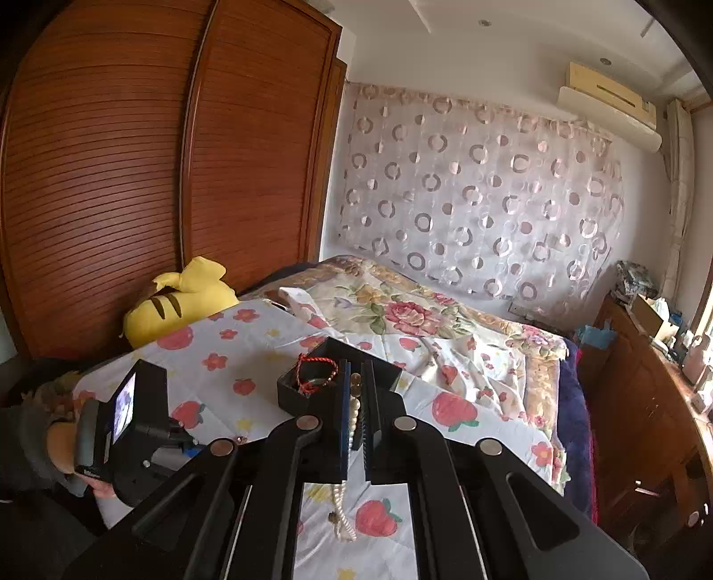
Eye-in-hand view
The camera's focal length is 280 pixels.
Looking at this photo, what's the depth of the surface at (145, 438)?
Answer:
0.13 m.
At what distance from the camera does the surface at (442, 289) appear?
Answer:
2.16 m.
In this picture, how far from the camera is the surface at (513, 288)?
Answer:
1.86 m.
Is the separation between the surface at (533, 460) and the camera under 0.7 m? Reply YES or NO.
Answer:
YES.
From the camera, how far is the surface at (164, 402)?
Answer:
0.17 m.
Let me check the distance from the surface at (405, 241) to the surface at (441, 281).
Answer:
0.44 m.
